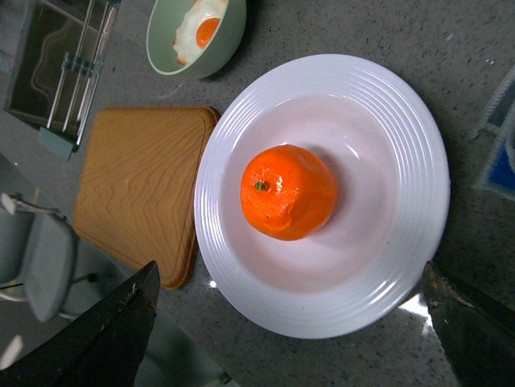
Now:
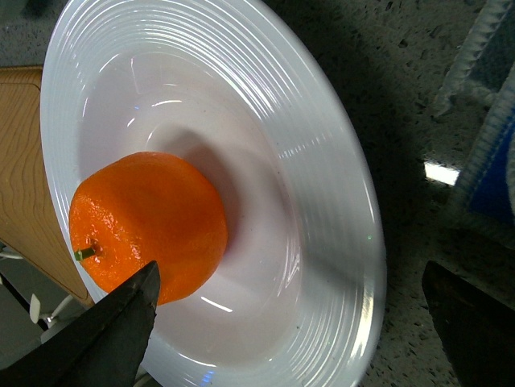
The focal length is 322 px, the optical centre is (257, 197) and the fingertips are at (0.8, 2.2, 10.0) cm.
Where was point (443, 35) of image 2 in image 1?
[474, 106]
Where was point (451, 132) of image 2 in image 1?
[478, 148]
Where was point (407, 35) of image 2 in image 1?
[457, 105]
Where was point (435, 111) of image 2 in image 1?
[470, 137]
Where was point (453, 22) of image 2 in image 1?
[479, 101]
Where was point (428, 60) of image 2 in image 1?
[467, 116]
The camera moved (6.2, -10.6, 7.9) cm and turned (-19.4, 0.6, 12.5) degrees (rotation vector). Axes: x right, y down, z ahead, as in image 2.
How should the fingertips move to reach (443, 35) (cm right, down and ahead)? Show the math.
Match in image 1: (474, 106)
Lens distortion: small
Corrected for the turn = (474, 106) rotated by (19.4, -0.6, -12.5) degrees = (471, -86)
Shift in y = -86 - 35 = -121 px
Pixels from centre = -86 - 197 = -283 px
Depth = (focal length × move down - pixels from centre × move ahead) / shift = (322 × (-10.6) - (-283) × 7.9) / (-121) = (-3413.2 - (-2235.7)) / (-121) = -1177.5 / (-121) = 9.7 cm
Right of the camera = (x - centre x) × depth / focal length = (443 - 257) × 9.7 / 322 = 5.6 cm
Down from the camera = (y - centre y) × depth / focal length = (35 - 197) × 9.7 / 322 = -4.9 cm
Offset = (right, down, depth) - fingertips = (5.6, -4.9, 9.7) - (0.8, 2.2, 10.0) = (4.8, -7.1, -0.3) cm
Would the fingertips close on that exact spot? no
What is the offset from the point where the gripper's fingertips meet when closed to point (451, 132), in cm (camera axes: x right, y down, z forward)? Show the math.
Match in image 1: (478, 148)
Lens distortion: small
Corrected for the turn = (478, 148) rotated by (19.4, -0.6, -12.5) degrees = (475, -29)
Shift in y = -29 - 132 = -161 px
Pixels from centre = -29 - 197 = -226 px
Depth = (focal length × move down - pixels from centre × move ahead) / shift = (322 × (-10.6) - (-226) × 7.9) / (-161) = (-3413.2 - (-1785.4)) / (-161) = -1627.8 / (-161) = 10.1 cm
Right of the camera = (x - centre x) × depth / focal length = (451 - 257) × 10.1 / 322 = 6.1 cm
Down from the camera = (y - centre y) × depth / focal length = (132 - 197) × 10.1 / 322 = -2.0 cm
Offset = (right, down, depth) - fingertips = (6.1, -2.0, 10.1) - (0.8, 2.2, 10.0) = (5.3, -4.2, 0.1) cm
Would the fingertips close on that exact spot? no
